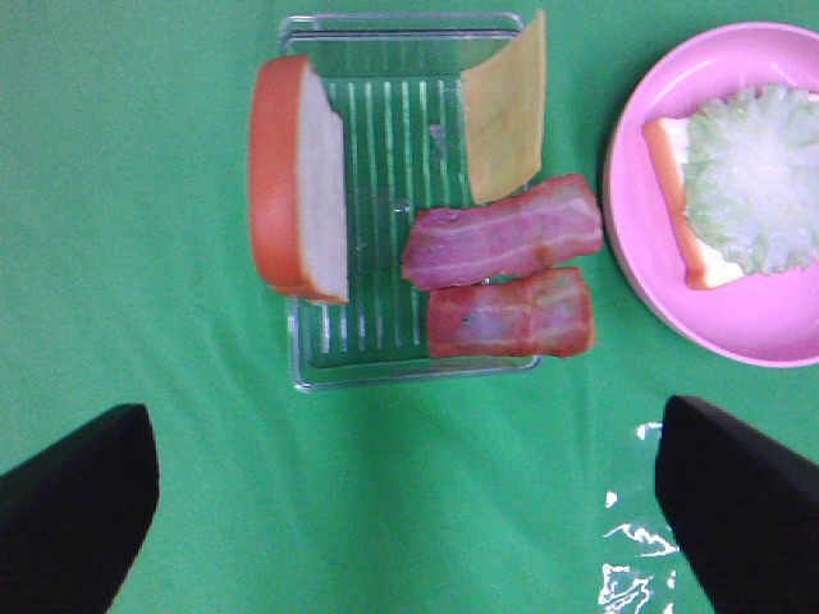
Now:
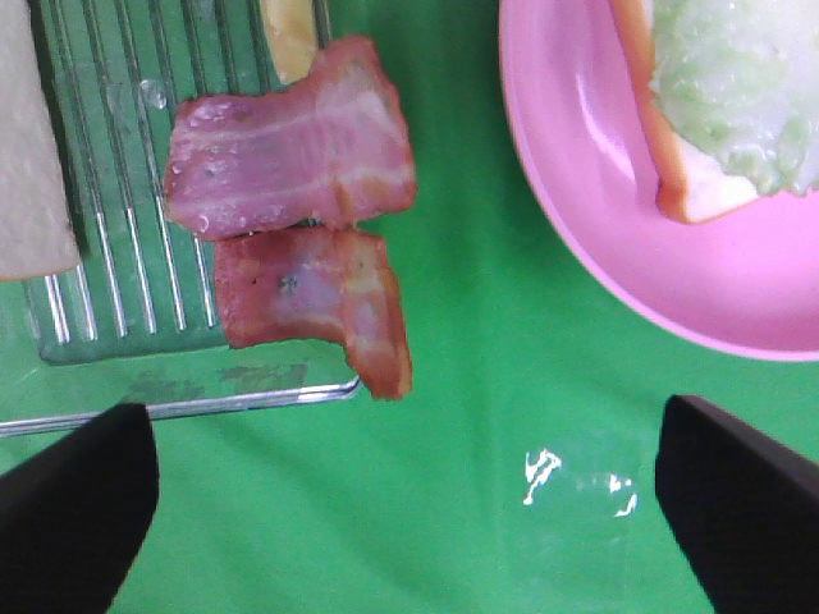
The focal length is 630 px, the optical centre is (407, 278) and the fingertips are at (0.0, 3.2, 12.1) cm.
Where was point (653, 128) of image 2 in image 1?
[684, 237]
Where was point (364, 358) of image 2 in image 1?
[549, 341]
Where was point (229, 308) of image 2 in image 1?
[433, 333]
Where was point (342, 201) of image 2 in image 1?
[543, 255]
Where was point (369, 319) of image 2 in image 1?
[563, 314]
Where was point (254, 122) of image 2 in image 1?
[459, 224]
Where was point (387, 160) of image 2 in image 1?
[585, 228]
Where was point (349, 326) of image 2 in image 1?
[536, 328]
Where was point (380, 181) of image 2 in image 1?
[579, 239]
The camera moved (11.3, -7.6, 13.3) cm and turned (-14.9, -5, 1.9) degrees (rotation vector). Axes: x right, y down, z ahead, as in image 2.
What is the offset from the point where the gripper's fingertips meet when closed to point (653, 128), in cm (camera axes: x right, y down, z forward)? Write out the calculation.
In image 1: (684, 237)
Lens distortion: small
Without the rotation = (684, 237) rotated by (14.9, 5, -1.9) degrees = (766, 48)
Disparity in x = 766 − 653 = 113 px
Pixels from centre = 766 − 407 = 359 px
Depth = (focal length × move right − pixels from centre × move ahead) / disparity = (630 × 11.3 − 359 × 13.3) / 113 = (7119 − 4774.7) / 113 = 2344.3 / 113 = 20.7 cm
Right of the camera = (x − centre x) × depth / focal length = (653 − 407) × 20.7 / 630 = 8.1 cm
Down from the camera = (y − centre y) × depth / focal length = (128 − 278) × 20.7 / 630 = -4.9 cm
From the fingertips = (right, down, depth) − fingertips = (8.1, -4.9, 20.7) − (0.0, 3.2, 12.1) = (8.1, -8.1, 8.6) cm
Between the fingers? no
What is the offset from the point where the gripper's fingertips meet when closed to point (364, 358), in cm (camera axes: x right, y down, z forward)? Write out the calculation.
In image 1: (549, 341)
Lens distortion: small
Without the rotation = (549, 341) rotated by (14.9, 5, -1.9) degrees = (609, 170)
Disparity in x = 609 − 364 = 245 px
Pixels from centre = 609 − 407 = 202 px
Depth = (focal length × move right − pixels from centre × move ahead) / disparity = (630 × 11.3 − 202 × 13.3) / 245 = (7119 − 2686.6) / 245 = 4432.4 / 245 = 18.1 cm
Right of the camera = (x − centre x) × depth / focal length = (364 − 407) × 18.1 / 630 = -1.2 cm
Down from the camera = (y − centre y) × depth / focal length = (358 − 278) × 18.1 / 630 = 2.3 cm
From the fingertips = (right, down, depth) − fingertips = (-1.2, 2.3, 18.1) − (0.0, 3.2, 12.1) = (-1.2, -0.9, 6.0) cm
Between the fingers? no
